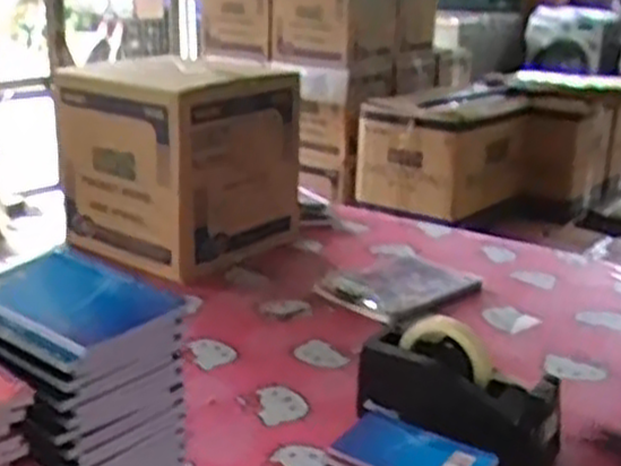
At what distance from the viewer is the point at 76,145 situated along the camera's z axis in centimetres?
136.4

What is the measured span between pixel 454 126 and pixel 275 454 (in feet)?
5.38

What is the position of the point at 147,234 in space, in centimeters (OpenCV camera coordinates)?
(-25.0, 0.3, 129.4)

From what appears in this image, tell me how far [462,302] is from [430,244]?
211 mm

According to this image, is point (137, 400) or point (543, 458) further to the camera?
point (543, 458)

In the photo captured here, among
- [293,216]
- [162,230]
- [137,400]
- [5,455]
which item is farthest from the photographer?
[293,216]

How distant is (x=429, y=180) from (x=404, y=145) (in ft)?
0.40

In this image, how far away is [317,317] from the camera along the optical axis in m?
1.18

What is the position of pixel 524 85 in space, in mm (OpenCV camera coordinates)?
(711, -491, 2841)

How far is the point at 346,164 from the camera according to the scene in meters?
2.65

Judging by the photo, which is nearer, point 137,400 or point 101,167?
point 137,400

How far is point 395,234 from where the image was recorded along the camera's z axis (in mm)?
1533

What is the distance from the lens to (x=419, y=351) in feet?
2.90

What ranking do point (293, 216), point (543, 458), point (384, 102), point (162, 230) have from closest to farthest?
point (543, 458) → point (162, 230) → point (293, 216) → point (384, 102)

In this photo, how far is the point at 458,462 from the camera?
2.465 feet

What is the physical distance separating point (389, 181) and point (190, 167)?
1.33m

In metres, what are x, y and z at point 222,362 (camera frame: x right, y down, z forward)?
(-0.112, 0.164, 1.067)

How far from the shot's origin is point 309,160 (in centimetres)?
269.1

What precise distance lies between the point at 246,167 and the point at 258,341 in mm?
334

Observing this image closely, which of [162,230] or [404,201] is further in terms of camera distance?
[404,201]

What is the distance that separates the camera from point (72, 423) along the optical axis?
18.76 inches

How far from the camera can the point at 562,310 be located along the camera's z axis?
127.9cm

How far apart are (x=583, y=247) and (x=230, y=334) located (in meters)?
1.76
